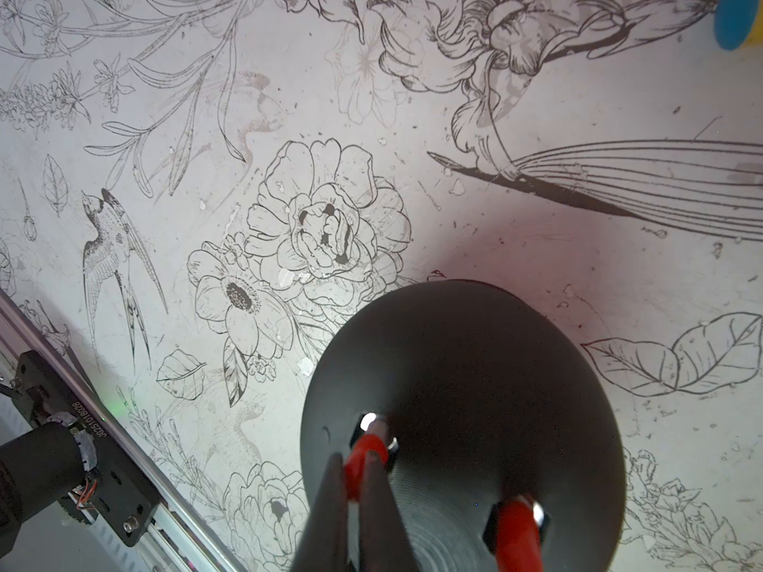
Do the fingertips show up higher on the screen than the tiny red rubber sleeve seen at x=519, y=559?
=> Yes.
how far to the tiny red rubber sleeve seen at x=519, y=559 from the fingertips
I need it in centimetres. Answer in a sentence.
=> From the fingertips, the distance to the tiny red rubber sleeve seen at x=519, y=559 comes to 4.1 cm.
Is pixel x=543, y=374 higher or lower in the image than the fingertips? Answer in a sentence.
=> In the image, pixel x=543, y=374 appears higher than the fingertips.
